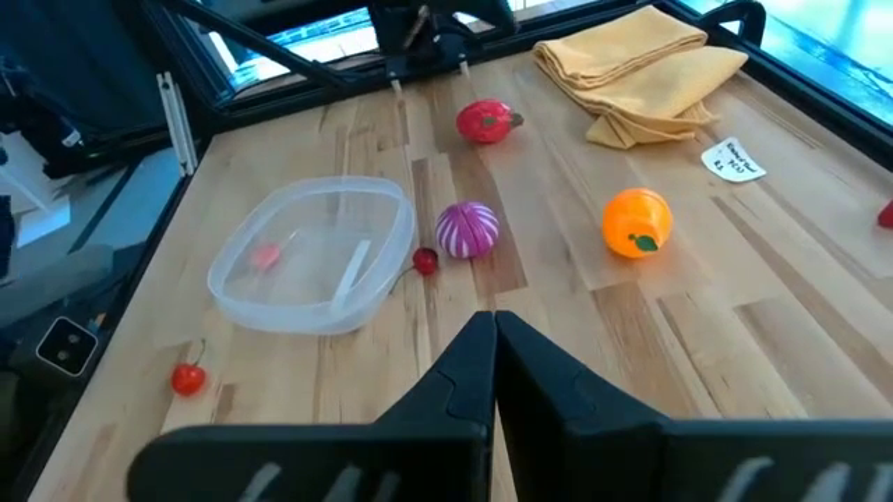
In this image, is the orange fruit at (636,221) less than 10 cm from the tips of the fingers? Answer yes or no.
No
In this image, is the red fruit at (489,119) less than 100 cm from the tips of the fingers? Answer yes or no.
Yes
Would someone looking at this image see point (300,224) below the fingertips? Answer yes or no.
No
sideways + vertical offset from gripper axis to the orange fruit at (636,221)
Right 13.0 cm / down 4.5 cm
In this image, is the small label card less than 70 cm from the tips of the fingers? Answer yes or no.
Yes
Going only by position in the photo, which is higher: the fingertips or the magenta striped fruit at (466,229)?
The magenta striped fruit at (466,229)
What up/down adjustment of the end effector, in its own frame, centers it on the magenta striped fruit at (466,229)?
Down 6.6 cm
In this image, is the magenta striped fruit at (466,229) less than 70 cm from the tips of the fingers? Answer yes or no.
Yes
